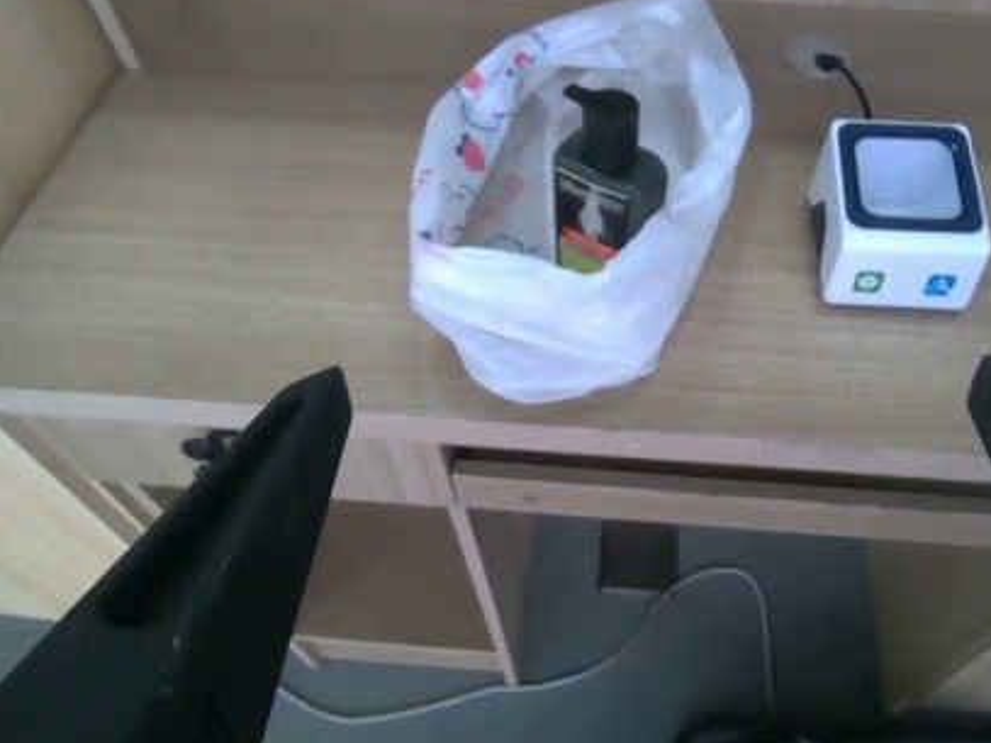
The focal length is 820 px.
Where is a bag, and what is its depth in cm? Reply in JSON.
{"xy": [558, 332], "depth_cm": 44.6}
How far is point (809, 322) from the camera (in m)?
0.525
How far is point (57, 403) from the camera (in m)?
0.499
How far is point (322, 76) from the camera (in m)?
0.667
